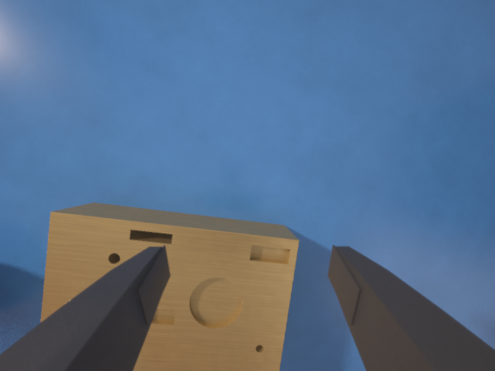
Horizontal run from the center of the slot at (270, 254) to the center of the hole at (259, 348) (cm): 8.4 cm
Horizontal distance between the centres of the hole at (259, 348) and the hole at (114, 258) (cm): 14.6 cm
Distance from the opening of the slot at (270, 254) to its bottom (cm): 0.6 cm
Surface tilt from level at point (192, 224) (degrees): 89°
